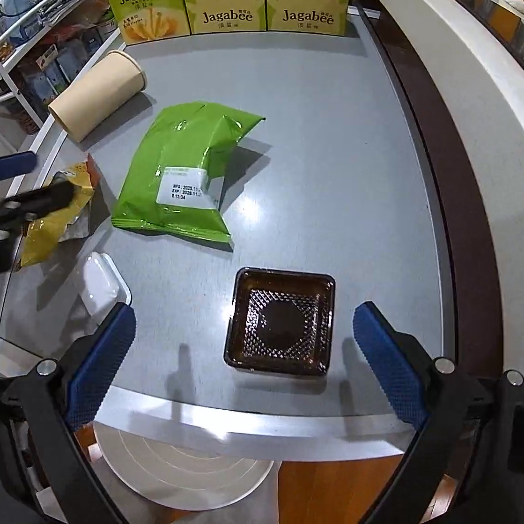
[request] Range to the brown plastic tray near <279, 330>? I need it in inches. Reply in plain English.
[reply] The z-distance from the camera to the brown plastic tray near <279, 330> is 6in.
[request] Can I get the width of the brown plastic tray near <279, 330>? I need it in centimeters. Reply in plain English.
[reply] The brown plastic tray near <279, 330> measures 5cm across.
